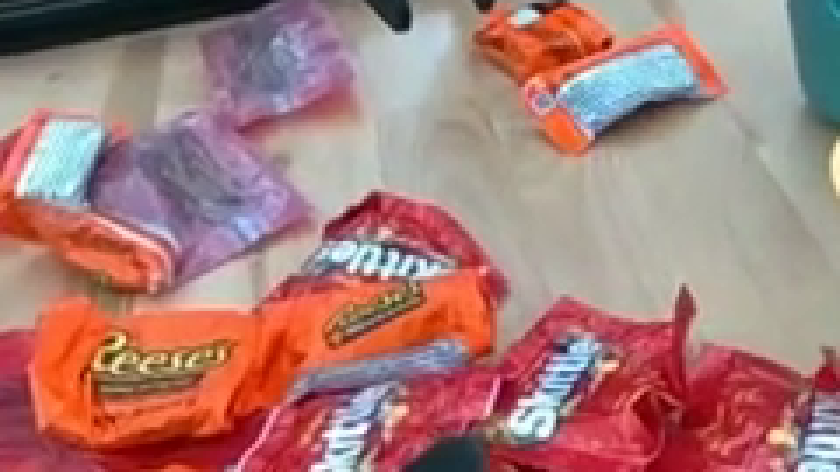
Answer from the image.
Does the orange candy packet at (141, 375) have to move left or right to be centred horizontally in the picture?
right
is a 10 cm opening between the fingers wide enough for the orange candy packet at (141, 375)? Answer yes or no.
yes
